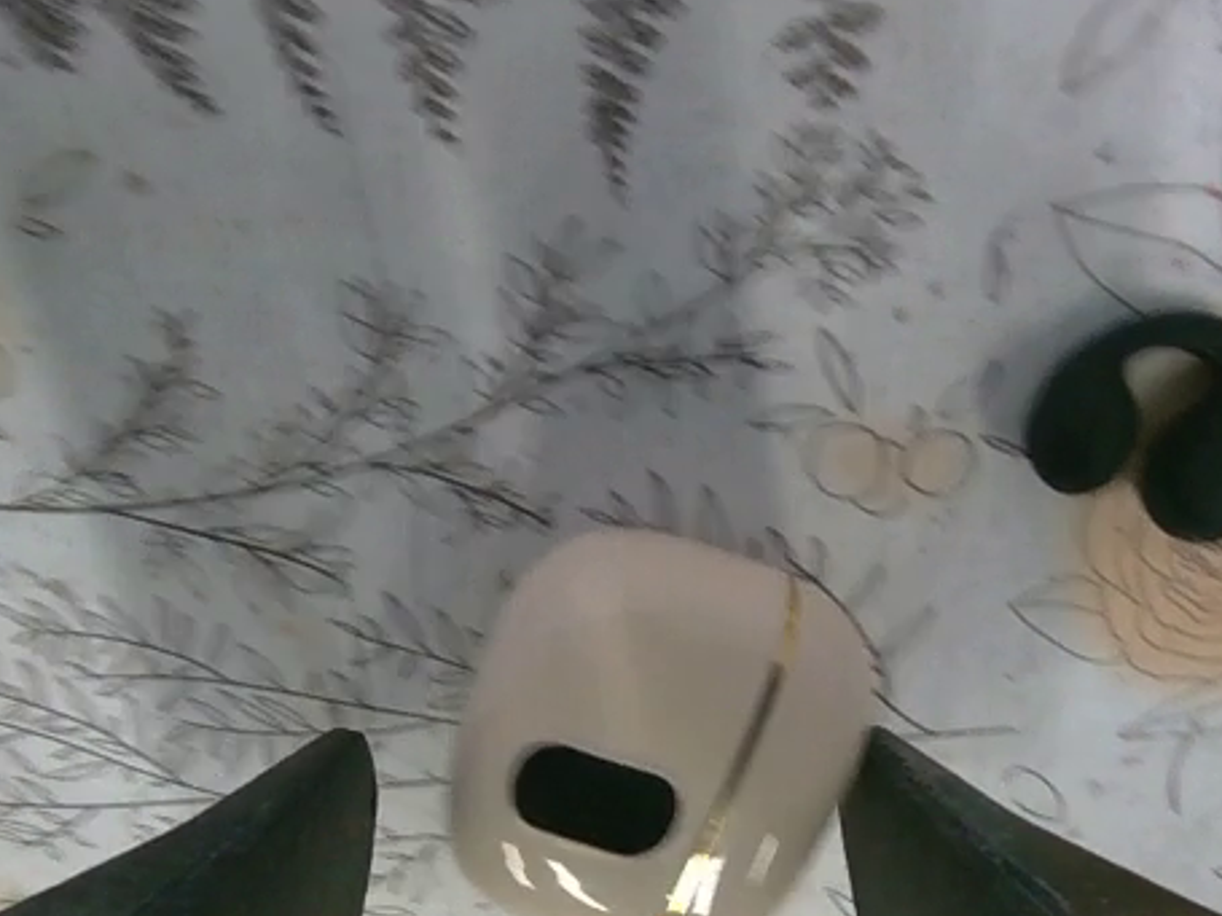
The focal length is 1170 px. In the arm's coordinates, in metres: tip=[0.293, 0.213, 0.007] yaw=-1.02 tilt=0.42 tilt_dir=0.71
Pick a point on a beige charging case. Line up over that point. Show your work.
Beige charging case: pixel (670, 702)
Spot straight below the gripper: (606, 757)
Error right in the picture: about 0.008 m
Error up in the picture: about 0.015 m
Picture right, in the arm's axes = (cos(yaw), sin(yaw)) = (cos(-1.02), sin(-1.02)) = (0.523, -0.852)
Picture up, in the arm's axes = (-sin(yaw), cos(yaw)) = (0.852, 0.523)
Move = error right * picture right + error up * picture up = 0.008 * (0.523, -0.852) + 0.015 * (0.852, 0.523) = (0.017, 0.001) m
New position = tip + move = (0.293, 0.213) + (0.017, 0.001) = (0.310, 0.214) m
Distance to move = sqrt(0.017^2 + 0.001^2) = 0.017 m
Lined up already (within 0.02 m)? 0.017 < 0.02, so yes
